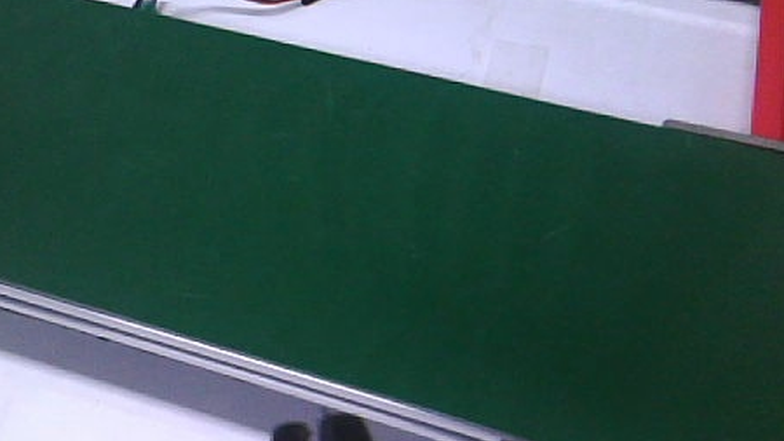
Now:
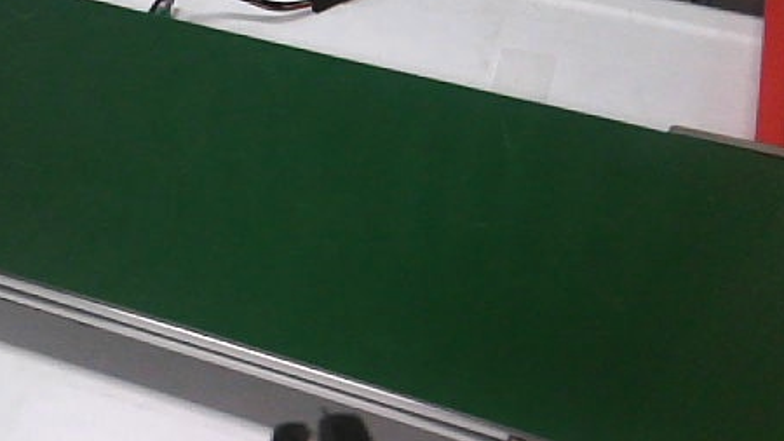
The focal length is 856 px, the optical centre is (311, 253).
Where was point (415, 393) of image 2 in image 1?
[406, 398]
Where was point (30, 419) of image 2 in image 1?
[17, 425]
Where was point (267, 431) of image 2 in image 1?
[262, 434]
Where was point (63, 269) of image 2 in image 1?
[47, 274]
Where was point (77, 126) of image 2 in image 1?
[60, 126]
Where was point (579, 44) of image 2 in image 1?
[572, 35]
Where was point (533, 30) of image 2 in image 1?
[526, 21]
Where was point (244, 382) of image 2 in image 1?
[234, 385]
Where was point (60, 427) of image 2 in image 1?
[47, 433]
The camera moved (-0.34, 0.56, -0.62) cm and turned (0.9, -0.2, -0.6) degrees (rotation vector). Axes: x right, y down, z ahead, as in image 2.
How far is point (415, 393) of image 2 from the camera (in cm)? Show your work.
In image 1: (406, 398)
Lens distortion: small
Corrected for the turn = (406, 398) rotated by (-0.9, 0.2, 0.6) degrees = (408, 413)
Parallax in y = 413 − 393 = 20 px
Pixels from centre = 413 − 253 = 160 px
Depth = (focal length × move down − pixels from centre × move ahead) / parallax = (856 × 0.56 − 160 × (-0.62)) / 20 = (479.36 − (-99.2)) / 20 = 578.56 / 20 = 28.9 cm
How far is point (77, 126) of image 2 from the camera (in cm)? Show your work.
In image 1: (60, 126)
Lens distortion: small
Corrected for the turn = (60, 126) rotated by (-0.9, 0.2, 0.6) degrees = (65, 137)
Parallax in x = 65 − 77 = -12 px
Pixels from centre = 65 − 311 = -246 px
Depth = (focal length × move right − pixels from centre × move ahead) / parallax = (856 × (-0.34) − (-246) × (-0.62)) / (-12) = (-291.04 − 152.52) / (-12) = -443.56 / (-12) = 37.0 cm
